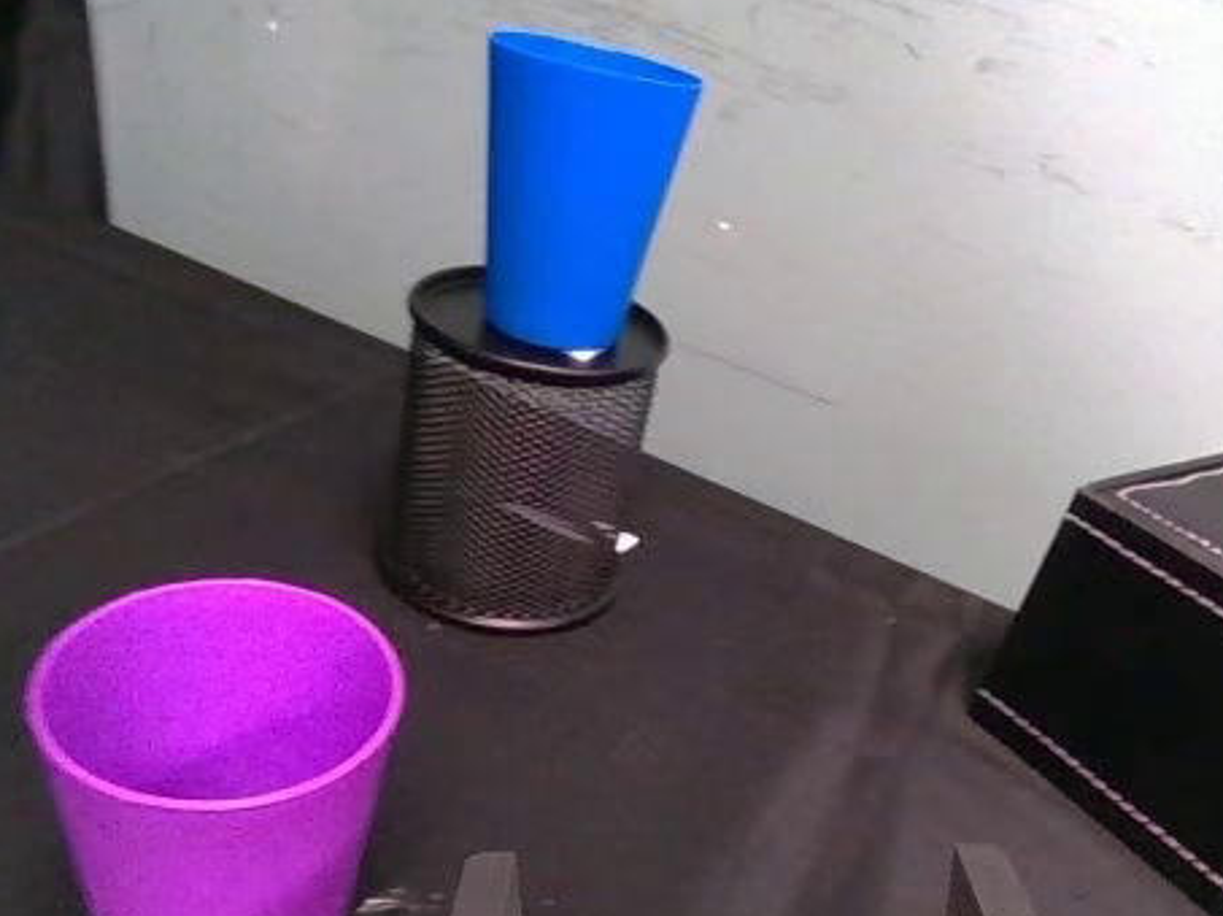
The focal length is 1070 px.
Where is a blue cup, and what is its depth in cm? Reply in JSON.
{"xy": [589, 120], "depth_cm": 28.8}
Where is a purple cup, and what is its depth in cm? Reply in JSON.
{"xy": [211, 717], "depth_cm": 22.9}
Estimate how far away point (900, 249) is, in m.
0.679
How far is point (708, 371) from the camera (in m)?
0.778
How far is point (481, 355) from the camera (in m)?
0.310
